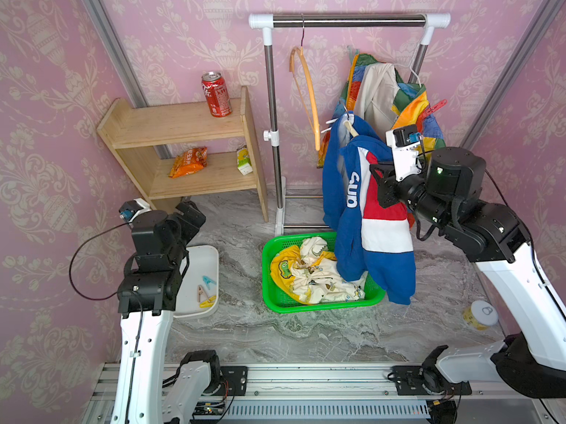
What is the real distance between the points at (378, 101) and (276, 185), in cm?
43.0
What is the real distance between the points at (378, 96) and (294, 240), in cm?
52.4
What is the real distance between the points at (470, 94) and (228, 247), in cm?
101.3
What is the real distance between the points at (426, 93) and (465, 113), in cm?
44.0
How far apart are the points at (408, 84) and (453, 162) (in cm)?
41.9
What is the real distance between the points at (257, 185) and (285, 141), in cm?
24.2
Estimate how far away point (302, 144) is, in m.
1.090
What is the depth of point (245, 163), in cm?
94.4
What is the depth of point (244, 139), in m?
0.798
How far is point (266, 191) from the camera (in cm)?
120.2
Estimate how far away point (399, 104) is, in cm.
72.3
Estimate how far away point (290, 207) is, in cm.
116.1
